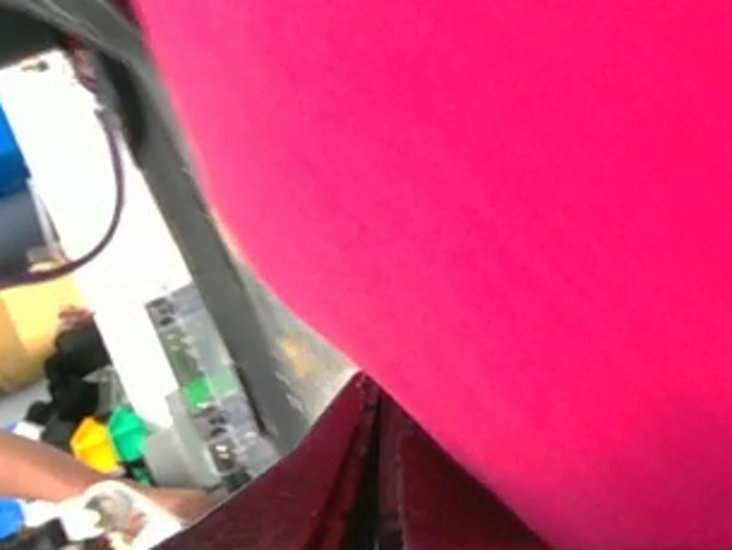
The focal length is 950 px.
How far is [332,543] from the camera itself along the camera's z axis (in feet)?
0.279

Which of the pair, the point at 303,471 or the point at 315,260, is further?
the point at 315,260

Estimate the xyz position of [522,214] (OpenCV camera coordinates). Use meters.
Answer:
(0.015, -0.006, 0.087)

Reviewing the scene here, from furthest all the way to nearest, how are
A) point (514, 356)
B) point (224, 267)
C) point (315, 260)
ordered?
1. point (224, 267)
2. point (315, 260)
3. point (514, 356)

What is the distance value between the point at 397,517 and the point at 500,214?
0.030 metres

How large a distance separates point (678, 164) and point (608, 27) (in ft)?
0.038

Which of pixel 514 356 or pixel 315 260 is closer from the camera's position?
pixel 514 356

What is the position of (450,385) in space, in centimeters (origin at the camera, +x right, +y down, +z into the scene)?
(1.0, 1.3, 10.8)

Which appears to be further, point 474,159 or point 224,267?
point 224,267

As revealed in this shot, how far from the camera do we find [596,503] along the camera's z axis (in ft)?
0.307

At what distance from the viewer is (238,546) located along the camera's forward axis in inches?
3.20

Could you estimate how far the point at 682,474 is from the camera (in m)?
0.083

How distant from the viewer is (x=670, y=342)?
78 mm

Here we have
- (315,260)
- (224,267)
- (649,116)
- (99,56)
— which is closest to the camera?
(649,116)

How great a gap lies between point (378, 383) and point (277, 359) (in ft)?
0.696

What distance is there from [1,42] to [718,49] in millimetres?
448

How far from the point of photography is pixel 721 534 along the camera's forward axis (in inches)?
3.26

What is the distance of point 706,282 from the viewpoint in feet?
0.239

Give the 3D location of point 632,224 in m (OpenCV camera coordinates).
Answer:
(0.022, -0.004, 0.077)

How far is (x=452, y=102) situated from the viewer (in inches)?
3.49

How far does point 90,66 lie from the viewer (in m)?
0.440

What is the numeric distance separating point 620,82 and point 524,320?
28 millimetres
